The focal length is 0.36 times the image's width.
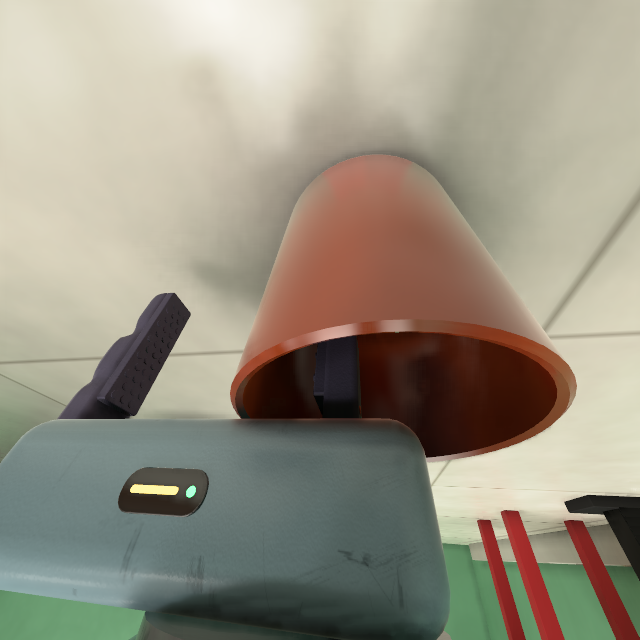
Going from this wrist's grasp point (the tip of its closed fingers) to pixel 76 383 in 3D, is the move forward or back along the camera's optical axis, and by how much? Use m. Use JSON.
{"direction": "forward", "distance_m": 0.160}

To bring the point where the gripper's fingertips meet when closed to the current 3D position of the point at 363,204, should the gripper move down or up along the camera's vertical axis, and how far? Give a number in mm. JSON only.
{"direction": "up", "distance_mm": 18}

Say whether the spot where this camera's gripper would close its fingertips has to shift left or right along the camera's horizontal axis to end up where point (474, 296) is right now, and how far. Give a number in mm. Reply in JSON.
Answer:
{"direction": "right", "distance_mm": 24}

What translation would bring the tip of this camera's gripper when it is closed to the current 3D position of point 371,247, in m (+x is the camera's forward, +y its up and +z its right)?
(-0.065, 0.002, 0.009)

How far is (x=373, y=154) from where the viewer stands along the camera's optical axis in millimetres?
101

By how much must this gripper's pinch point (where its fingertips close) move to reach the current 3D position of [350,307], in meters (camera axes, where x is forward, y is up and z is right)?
(-0.075, -0.011, 0.003)

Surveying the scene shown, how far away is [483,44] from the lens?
0.255 ft

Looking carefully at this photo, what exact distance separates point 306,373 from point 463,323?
78mm

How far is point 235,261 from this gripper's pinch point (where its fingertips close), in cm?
5.9

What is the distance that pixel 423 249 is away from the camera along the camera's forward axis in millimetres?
52

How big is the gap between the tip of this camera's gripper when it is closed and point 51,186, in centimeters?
13.5

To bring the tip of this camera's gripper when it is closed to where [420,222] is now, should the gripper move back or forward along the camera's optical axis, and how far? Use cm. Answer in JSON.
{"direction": "back", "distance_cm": 5.8}

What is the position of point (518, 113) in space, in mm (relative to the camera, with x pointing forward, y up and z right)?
(89, 71, 69)

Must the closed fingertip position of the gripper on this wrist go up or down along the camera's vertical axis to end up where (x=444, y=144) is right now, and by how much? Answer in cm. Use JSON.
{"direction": "up", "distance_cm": 5.3}

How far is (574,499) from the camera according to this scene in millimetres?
535

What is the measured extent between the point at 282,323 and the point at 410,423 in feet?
0.251

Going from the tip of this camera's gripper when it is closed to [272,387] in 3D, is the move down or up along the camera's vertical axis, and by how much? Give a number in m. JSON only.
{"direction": "down", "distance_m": 0.036}

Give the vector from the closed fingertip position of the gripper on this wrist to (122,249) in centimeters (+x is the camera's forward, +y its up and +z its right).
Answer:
(2.4, 2.6, -11.2)

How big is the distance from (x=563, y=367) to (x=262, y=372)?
0.236ft

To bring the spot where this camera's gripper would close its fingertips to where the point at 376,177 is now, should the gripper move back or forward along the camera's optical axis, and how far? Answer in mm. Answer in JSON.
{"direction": "back", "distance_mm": 38}
